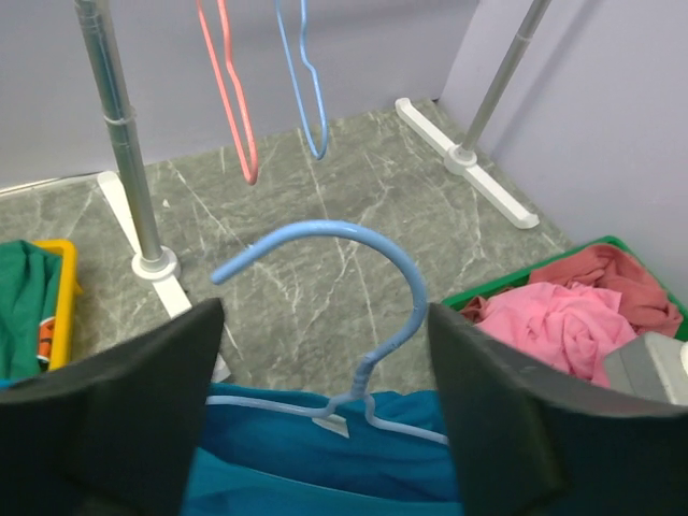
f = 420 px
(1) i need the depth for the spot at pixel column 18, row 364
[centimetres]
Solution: 42.5 cm
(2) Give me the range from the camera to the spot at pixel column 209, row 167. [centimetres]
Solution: 69.9 cm
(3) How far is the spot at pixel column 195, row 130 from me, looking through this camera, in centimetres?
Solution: 69.7 cm
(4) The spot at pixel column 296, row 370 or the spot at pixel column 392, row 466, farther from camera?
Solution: The spot at pixel column 296, row 370
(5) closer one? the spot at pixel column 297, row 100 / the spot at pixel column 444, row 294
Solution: The spot at pixel column 444, row 294
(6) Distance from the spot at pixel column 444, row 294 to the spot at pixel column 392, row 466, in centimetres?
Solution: 38.6 cm
